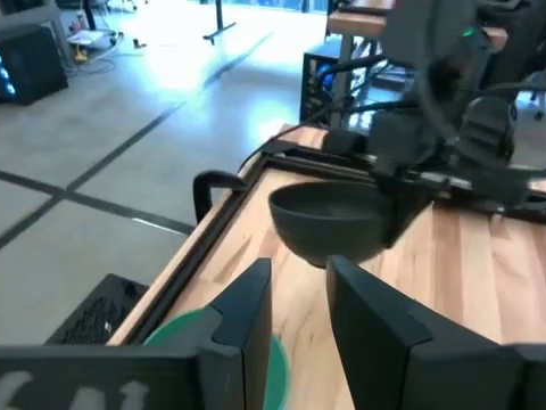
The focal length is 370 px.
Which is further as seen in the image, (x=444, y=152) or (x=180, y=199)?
(x=180, y=199)

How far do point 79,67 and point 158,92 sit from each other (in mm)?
1070

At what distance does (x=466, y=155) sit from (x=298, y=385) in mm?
290

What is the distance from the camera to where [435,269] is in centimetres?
54.0

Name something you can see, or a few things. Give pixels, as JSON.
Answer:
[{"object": "black bowl", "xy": [333, 222]}]

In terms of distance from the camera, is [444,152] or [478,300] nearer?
[444,152]

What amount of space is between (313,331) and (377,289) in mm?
400

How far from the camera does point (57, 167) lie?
215.7 cm

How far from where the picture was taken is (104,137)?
8.053 feet

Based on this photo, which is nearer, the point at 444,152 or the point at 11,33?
the point at 444,152

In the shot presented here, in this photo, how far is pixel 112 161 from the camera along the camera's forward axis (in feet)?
7.333

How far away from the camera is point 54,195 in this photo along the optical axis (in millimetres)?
1963

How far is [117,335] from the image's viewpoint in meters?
0.437

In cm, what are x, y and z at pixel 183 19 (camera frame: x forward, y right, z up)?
(467.4, -114.5, 236.1)

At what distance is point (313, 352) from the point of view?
0.435 m

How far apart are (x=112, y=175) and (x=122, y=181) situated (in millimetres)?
91

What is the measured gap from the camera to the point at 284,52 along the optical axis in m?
3.794

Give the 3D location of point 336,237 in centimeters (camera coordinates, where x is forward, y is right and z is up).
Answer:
(33.1, 5.6, -2.9)
